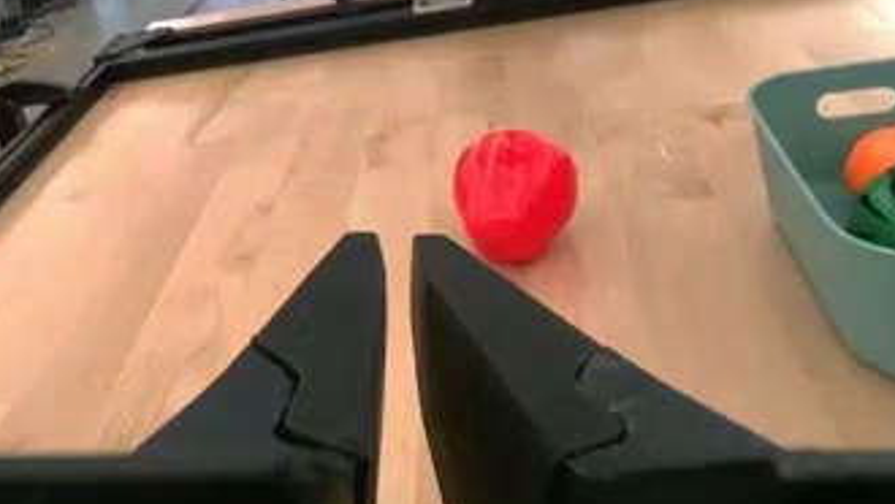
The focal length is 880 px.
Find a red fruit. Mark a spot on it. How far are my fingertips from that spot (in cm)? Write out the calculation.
Where the fingertips would meet: pixel (403, 281), depth ~ 11.0 cm
Red fruit: pixel (516, 177), depth ~ 41.1 cm
Ahead = object depth - fingertip depth = 41.1 - 11.0 = 30.1 cm
Right of the fingertips ~ 8.1 cm
Down from the fingertips ~ 0.4 cm
Distance = sqrt(ahead**2 + right**2 + down**2) = sqrt(30.1**2 + 8.1**2 + 0.4**2) = 31.2 cm
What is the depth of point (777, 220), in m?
0.392
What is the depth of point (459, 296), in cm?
8.7
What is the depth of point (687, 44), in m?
0.614
